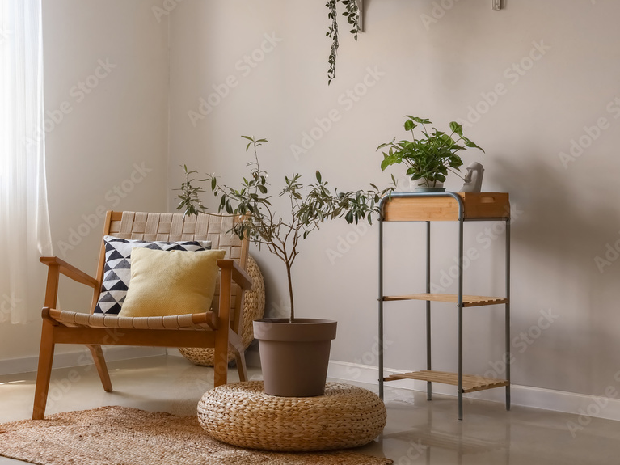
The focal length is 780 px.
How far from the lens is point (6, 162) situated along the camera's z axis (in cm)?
358

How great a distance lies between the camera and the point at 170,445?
2356 mm

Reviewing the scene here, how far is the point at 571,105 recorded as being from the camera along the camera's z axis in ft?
9.75

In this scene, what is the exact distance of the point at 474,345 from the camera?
10.6 ft

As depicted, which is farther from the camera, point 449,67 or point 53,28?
point 53,28

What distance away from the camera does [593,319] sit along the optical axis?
2.92 m

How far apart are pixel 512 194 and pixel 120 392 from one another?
179 centimetres

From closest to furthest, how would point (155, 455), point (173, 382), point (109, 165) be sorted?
point (155, 455)
point (173, 382)
point (109, 165)

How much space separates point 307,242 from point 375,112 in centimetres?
71

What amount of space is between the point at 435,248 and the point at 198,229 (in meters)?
1.00

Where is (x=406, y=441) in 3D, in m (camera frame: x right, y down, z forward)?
(0.31, 0.66, 2.50)

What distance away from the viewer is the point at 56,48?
3.92 metres

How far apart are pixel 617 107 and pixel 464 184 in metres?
0.60

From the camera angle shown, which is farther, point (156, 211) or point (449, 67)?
point (156, 211)

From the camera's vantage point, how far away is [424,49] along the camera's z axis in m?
3.37

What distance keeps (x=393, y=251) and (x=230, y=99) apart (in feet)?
4.11

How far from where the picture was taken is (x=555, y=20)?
119 inches

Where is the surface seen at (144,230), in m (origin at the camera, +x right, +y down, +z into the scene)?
(-0.70, -0.01, 3.29)

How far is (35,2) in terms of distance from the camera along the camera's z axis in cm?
369

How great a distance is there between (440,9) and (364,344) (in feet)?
4.91

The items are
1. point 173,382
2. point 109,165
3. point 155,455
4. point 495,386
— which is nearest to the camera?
point 155,455

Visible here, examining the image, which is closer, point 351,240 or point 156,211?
point 351,240

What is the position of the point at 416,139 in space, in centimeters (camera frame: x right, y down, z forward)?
(45, -39, 331)
